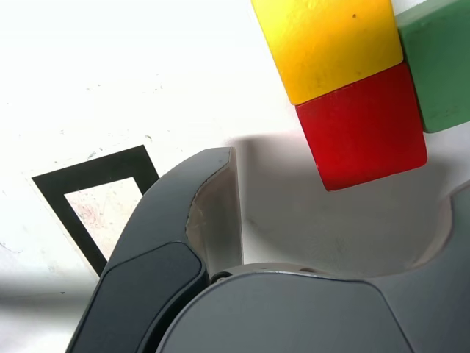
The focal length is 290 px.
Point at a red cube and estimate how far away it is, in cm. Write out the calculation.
Pixel: (363, 129)
Opposite edges: (350, 84), (383, 176)
Apparent size = √((383 - 350)² + (176 - 84)²) = 98 px
Physical size ≈ 3.9 cm
Depth = focal length × physical size / apparent size = 290 × 3.9 / 98 = 11.5 cm
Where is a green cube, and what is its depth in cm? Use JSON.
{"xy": [435, 27], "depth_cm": 9.2}
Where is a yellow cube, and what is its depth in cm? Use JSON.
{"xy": [328, 44], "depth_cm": 9.8}
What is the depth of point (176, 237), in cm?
7.6
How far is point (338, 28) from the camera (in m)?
0.095
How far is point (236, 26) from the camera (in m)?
0.136
